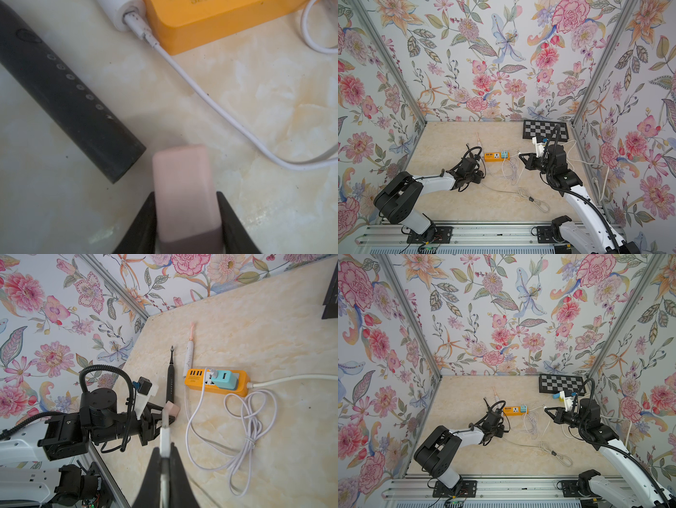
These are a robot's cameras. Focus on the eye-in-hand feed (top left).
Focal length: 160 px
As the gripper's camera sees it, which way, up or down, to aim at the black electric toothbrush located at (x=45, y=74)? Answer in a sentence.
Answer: In my own camera frame, to point at the black electric toothbrush located at (x=45, y=74) I have to go up.
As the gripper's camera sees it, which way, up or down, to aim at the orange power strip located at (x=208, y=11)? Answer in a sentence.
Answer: In my own camera frame, to point at the orange power strip located at (x=208, y=11) I have to go up.
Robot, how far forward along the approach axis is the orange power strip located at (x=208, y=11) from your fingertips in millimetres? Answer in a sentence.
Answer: Depth-wise, along the approach, the orange power strip located at (x=208, y=11) lies in front of the fingers by 48 mm.
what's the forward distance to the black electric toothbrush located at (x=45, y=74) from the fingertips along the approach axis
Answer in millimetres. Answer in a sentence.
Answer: Measured along the approach axis, the fingertips are short of the black electric toothbrush located at (x=45, y=74) by 22 mm.
